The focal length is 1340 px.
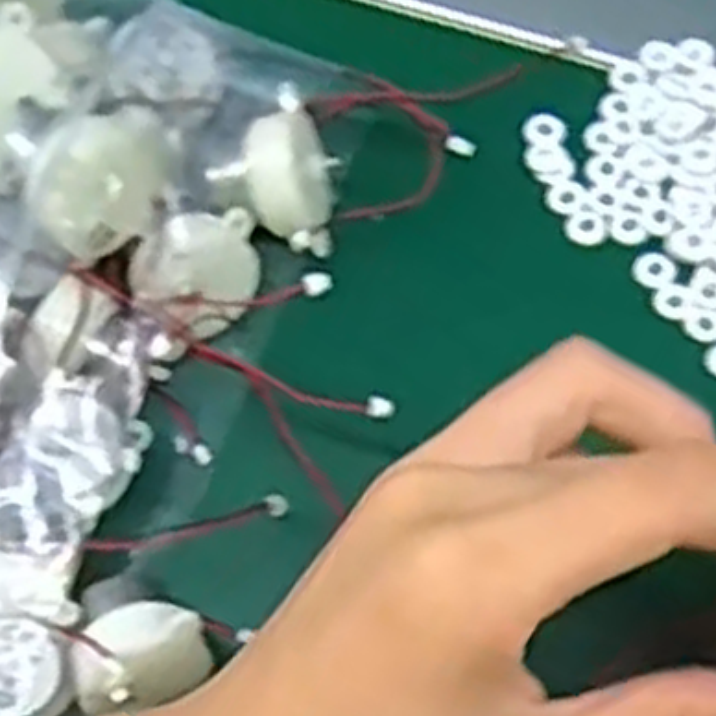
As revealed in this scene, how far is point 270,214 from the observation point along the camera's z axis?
359mm

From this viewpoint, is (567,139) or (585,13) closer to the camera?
(567,139)

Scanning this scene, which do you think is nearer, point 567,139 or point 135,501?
point 135,501

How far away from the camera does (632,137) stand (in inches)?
15.35

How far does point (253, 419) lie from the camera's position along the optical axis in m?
0.358

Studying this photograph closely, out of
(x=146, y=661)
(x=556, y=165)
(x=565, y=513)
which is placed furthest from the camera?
(x=556, y=165)

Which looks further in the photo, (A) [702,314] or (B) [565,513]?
(A) [702,314]

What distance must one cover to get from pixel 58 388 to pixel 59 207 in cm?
4.1

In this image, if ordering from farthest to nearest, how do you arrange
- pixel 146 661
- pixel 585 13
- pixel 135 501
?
pixel 585 13 → pixel 135 501 → pixel 146 661

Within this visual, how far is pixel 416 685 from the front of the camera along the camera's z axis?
9.26 inches

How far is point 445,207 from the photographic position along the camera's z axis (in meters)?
0.383

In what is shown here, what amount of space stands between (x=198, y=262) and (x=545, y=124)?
0.368 feet

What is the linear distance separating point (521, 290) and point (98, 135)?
0.402 feet

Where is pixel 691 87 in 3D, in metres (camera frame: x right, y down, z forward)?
(0.095, -0.076, 0.395)

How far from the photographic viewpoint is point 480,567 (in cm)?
23.1

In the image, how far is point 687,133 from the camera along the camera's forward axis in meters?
0.387

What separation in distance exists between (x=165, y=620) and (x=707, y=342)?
0.164 meters

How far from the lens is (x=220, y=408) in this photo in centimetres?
35.9

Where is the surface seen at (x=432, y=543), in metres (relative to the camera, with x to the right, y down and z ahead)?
(0.013, 0.033, 0.237)

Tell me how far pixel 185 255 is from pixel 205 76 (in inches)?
2.32

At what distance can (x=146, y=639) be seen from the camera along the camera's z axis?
0.982 feet

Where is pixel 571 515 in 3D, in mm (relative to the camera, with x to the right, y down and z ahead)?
(37, 27, 229)

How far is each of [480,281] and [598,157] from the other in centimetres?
5.0
